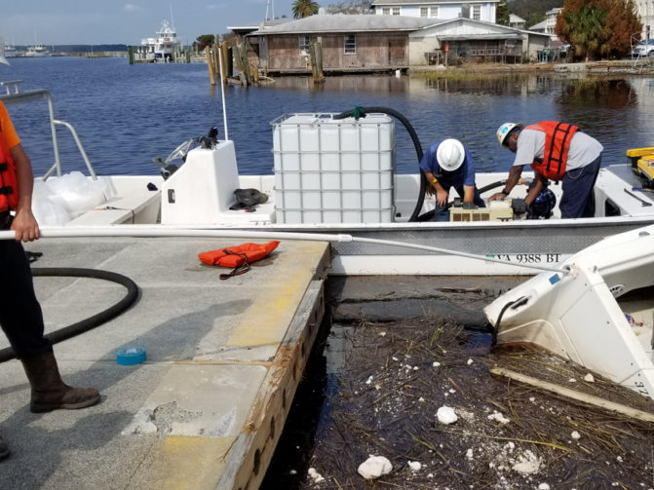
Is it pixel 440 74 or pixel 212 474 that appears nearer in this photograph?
pixel 212 474

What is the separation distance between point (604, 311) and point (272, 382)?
2447 mm

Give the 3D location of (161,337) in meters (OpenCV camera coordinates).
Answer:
(-1.14, 0.63, 5.24)

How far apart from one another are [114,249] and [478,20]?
162 feet

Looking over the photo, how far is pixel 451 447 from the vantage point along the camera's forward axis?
4829mm

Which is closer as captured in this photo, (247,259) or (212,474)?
(212,474)

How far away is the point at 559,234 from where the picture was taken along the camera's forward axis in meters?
7.71

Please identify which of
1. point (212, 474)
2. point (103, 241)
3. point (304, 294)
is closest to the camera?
point (212, 474)

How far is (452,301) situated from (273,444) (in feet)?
12.7

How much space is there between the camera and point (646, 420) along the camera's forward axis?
479 cm

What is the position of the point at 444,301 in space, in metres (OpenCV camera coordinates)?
(1.25, 0.60, 7.83)

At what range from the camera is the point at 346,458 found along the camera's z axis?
4.89 metres

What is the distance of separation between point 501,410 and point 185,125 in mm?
28074

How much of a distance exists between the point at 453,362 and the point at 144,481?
3.26 meters

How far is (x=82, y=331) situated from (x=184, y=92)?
48248 mm

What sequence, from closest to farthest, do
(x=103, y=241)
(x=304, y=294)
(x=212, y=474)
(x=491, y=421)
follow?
(x=212, y=474) < (x=491, y=421) < (x=304, y=294) < (x=103, y=241)

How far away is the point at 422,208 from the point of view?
945 centimetres

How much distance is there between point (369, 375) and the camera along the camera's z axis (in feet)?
20.0

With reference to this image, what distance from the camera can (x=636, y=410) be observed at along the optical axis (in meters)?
4.83

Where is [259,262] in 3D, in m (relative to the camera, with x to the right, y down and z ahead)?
(-0.62, 0.16, 7.02)

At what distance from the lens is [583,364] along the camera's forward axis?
555 cm

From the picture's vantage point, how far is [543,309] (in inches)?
236

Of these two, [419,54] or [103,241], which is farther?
[419,54]
